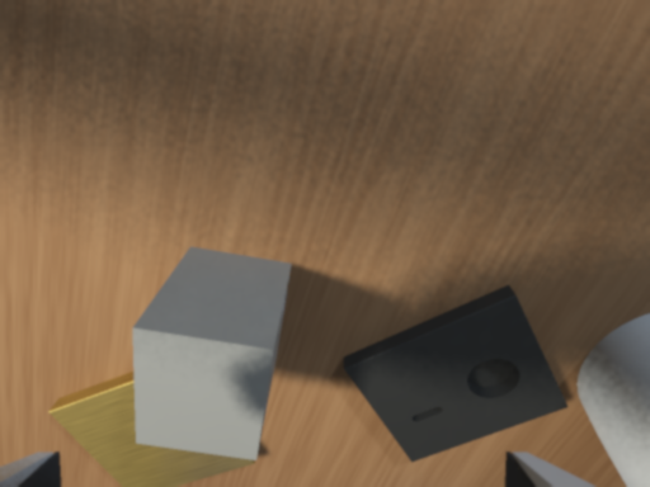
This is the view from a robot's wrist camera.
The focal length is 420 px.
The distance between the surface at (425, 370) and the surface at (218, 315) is 0.11 metres.
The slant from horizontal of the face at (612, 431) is 87 degrees.
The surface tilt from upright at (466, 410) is 90 degrees.
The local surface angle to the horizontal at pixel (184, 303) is 90 degrees.
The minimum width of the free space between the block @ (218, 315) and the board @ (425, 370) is 0.03 metres.
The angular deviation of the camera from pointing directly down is 26 degrees.
